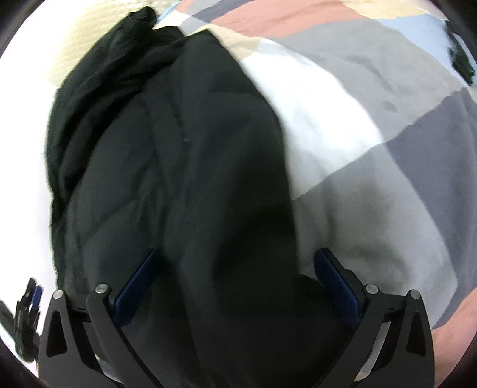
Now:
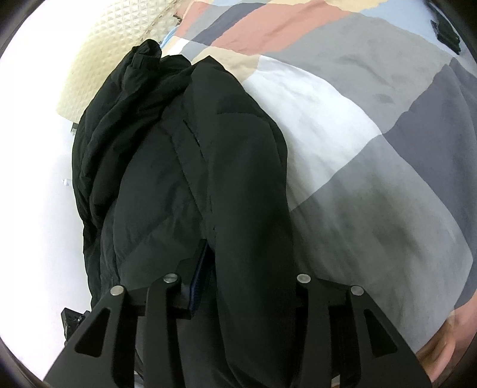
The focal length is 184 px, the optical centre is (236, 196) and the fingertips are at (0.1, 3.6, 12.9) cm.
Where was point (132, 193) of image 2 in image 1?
[99, 170]
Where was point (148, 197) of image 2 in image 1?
[117, 174]
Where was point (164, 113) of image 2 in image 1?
[146, 85]
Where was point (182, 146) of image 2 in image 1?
[159, 123]
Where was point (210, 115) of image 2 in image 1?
[199, 93]
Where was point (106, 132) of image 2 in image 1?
[82, 100]
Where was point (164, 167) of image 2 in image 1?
[135, 146]
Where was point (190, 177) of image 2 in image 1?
[163, 159]
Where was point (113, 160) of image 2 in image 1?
[87, 131]
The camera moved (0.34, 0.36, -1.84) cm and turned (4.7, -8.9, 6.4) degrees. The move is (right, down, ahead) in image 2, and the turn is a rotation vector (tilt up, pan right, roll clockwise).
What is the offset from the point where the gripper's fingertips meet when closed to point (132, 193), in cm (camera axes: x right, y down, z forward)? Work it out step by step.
Same point in image 1: (99, 170)
Lens distortion: too large to triangulate
Depth ~ 21.6 cm
Right of the camera ~ -13.9 cm
Down from the camera ~ -0.5 cm
Offset = (right, down, depth) - fingertips = (-13.9, -0.5, 21.6) - (0.1, 3.6, 12.9) = (-14.0, -4.1, 8.7) cm
Would the fingertips close on that exact spot? no
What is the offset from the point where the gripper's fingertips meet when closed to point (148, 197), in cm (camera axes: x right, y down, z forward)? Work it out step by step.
Same point in image 1: (117, 174)
Lens distortion: too large to triangulate
Depth ~ 18.4 cm
Right of the camera ~ -9.6 cm
Down from the camera ~ 0.1 cm
Offset = (right, down, depth) - fingertips = (-9.6, 0.1, 18.4) - (0.1, 3.6, 12.9) = (-9.7, -3.5, 5.5) cm
Would the fingertips close on that exact spot? no
